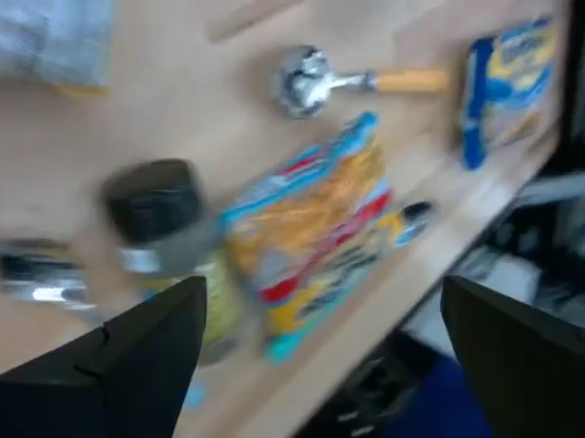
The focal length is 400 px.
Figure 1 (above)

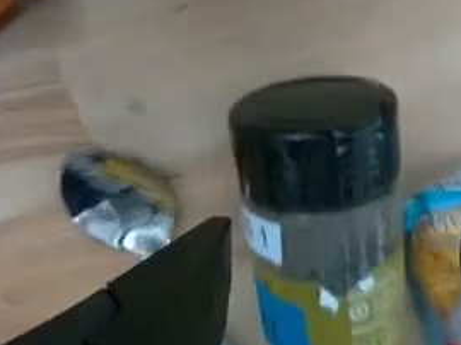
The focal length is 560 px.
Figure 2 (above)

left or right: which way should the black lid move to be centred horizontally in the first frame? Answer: right
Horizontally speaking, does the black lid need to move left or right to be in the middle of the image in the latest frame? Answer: left
